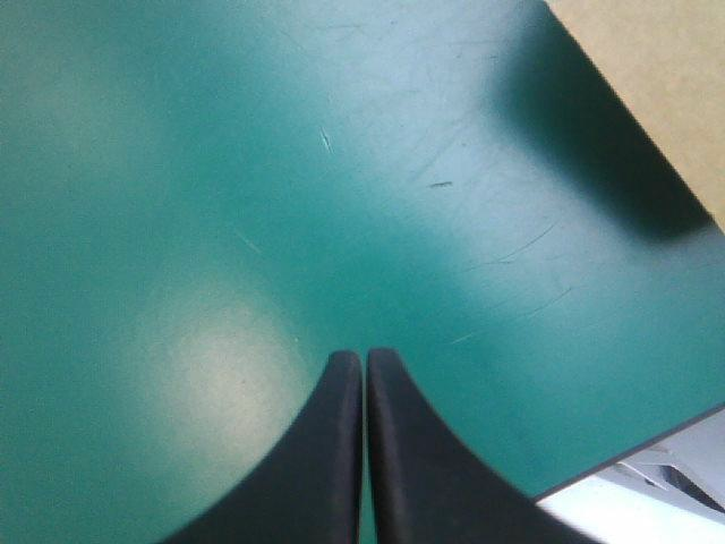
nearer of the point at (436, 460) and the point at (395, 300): The point at (436, 460)
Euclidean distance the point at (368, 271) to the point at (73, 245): 0.13 m
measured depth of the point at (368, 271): 0.23 m
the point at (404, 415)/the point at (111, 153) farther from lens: The point at (111, 153)
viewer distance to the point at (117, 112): 0.24 m
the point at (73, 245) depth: 0.25 m
